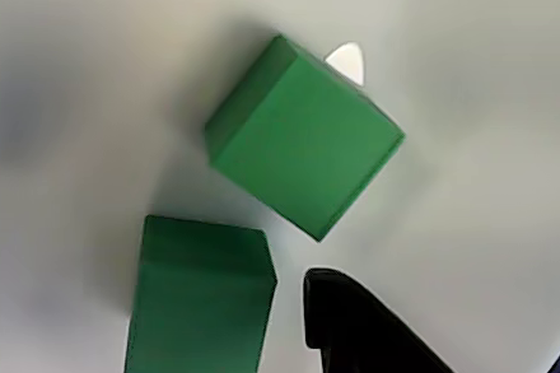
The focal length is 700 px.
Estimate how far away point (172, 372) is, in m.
0.102
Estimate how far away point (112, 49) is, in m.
0.111
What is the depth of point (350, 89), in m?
0.101
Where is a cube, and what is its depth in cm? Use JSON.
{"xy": [208, 281], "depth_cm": 10.0}
